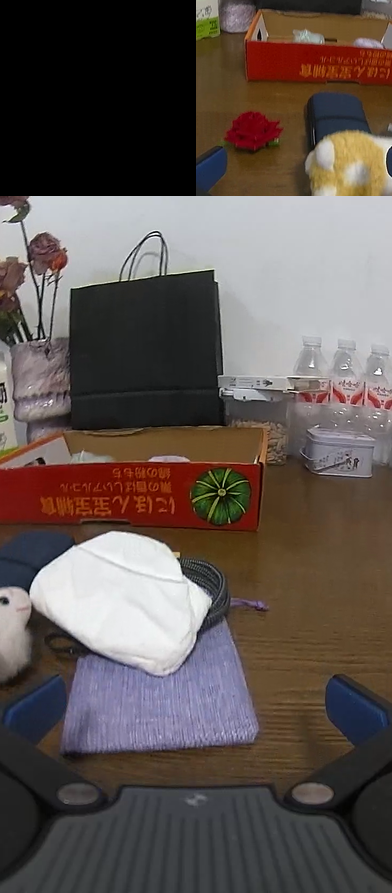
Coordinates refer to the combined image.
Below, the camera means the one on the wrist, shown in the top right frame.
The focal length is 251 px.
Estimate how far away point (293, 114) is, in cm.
33.6
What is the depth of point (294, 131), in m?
0.304
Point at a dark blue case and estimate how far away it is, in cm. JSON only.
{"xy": [337, 116], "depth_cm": 28.8}
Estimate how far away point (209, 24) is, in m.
0.569
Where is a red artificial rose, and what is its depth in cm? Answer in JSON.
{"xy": [254, 135], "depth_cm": 25.0}
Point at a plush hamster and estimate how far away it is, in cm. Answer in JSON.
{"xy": [348, 175], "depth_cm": 16.9}
